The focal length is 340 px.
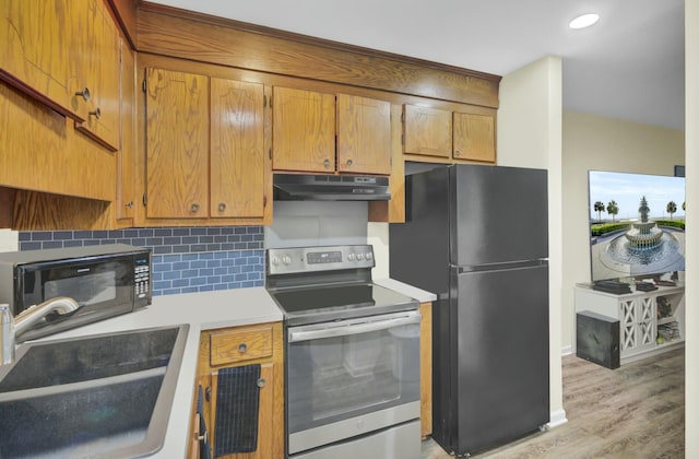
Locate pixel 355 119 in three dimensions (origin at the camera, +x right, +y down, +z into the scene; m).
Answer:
(0.04, -0.68, 2.13)

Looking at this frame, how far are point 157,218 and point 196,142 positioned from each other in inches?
17.1

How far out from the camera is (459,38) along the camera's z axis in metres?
2.02

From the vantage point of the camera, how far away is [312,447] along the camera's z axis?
167 cm

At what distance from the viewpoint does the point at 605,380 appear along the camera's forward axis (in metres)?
2.91

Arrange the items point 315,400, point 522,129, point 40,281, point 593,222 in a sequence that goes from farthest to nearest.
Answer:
point 593,222 > point 522,129 > point 315,400 > point 40,281

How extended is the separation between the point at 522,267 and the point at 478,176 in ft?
2.08

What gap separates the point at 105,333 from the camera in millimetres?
1340

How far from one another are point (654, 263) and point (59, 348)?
5020mm

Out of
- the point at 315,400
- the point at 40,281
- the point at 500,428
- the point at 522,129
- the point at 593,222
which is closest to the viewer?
the point at 40,281

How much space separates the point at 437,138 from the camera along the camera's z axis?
238cm

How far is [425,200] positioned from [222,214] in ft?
3.94

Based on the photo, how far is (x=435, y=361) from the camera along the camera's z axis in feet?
6.72

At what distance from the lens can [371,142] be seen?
2174mm

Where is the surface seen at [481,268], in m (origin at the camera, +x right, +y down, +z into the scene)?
(0.75, 0.22, 1.95)

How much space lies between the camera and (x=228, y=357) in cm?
158

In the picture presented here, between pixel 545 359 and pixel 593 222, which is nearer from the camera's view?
pixel 545 359

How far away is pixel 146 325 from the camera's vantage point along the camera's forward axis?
146 cm

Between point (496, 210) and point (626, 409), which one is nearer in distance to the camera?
point (496, 210)

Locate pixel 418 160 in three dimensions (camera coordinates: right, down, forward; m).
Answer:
(0.48, -0.48, 2.35)

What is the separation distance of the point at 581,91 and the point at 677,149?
2.55m

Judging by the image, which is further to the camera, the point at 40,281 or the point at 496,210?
the point at 496,210

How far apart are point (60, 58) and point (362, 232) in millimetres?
1847
